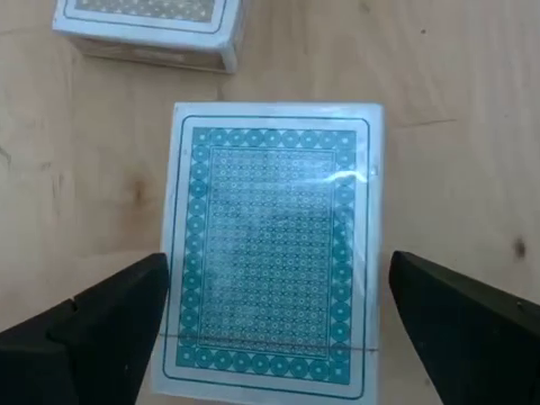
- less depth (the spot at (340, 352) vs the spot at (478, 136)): The spot at (340, 352).
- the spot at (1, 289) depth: 135 mm.
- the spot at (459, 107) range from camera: 131 mm.
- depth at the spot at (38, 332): 57 mm.
